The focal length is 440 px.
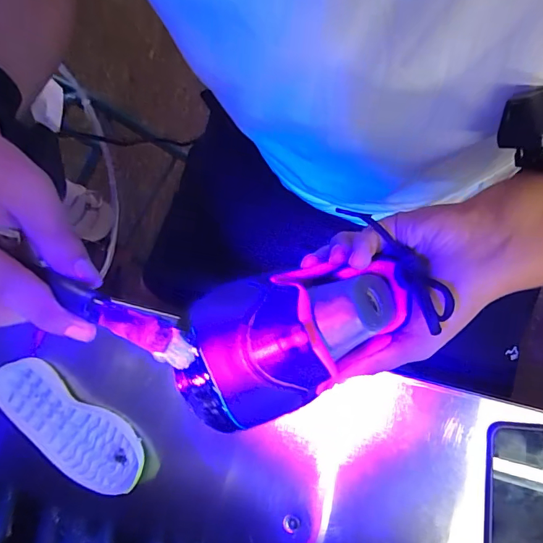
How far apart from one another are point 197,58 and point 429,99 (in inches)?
7.66

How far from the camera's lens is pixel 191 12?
12.54 inches

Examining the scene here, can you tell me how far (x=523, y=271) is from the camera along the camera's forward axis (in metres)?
0.247

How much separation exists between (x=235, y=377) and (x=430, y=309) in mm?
117

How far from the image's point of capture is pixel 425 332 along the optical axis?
26.2 centimetres

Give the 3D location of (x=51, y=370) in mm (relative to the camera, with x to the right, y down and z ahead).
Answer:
(-252, 118, 544)

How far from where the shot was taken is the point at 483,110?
11.44 inches

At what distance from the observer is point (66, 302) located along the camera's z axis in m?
0.232

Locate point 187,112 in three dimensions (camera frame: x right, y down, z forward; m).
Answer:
(-0.246, -0.488, 1.449)

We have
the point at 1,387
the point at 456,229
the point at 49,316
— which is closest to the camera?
the point at 49,316

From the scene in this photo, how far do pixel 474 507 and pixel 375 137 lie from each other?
0.380 metres

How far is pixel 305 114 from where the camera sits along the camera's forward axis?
37.0 cm

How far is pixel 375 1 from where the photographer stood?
0.825 feet

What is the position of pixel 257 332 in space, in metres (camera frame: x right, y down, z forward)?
(-0.005, 0.027, 0.195)

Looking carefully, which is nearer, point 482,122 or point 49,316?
point 49,316

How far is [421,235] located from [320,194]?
217mm

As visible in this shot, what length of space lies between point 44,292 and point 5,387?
394 mm

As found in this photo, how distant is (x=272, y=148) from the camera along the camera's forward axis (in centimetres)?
46.4

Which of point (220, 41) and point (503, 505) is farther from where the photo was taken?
point (503, 505)

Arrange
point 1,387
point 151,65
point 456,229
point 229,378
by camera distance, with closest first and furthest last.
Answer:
point 229,378
point 456,229
point 1,387
point 151,65

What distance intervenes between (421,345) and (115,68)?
151.5cm

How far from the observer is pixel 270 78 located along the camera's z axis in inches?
13.54
